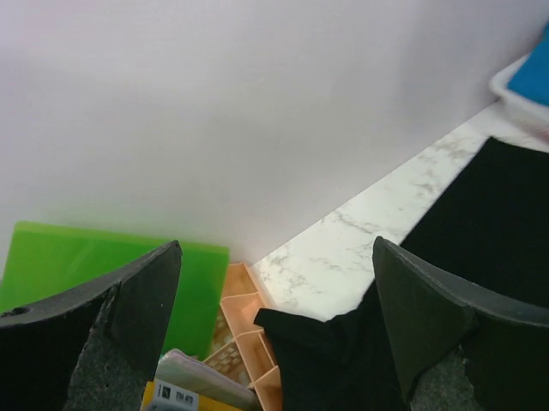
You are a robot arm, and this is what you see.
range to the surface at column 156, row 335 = 12cm.
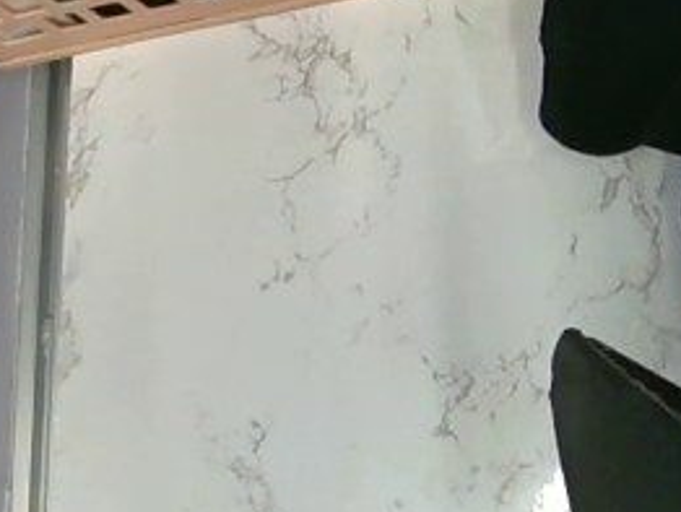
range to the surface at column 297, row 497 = 37cm.
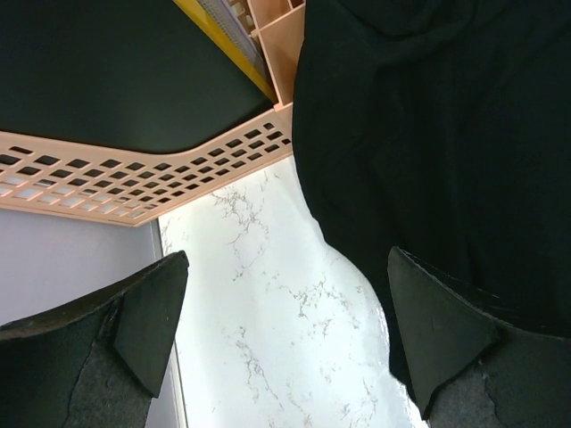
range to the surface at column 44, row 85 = 20cm.
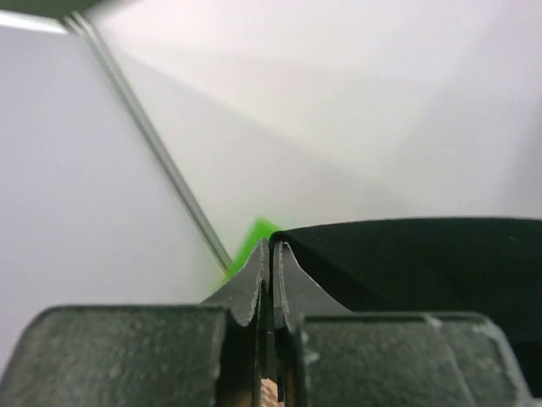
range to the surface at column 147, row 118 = 75cm.
